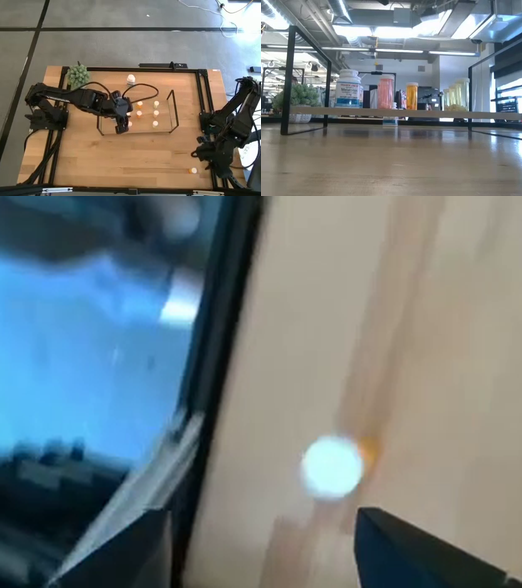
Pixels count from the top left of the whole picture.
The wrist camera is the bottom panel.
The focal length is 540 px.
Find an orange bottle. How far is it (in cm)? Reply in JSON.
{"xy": [333, 464], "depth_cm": 24.4}
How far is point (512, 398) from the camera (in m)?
0.268
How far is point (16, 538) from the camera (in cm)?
36.8
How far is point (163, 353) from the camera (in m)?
1.119
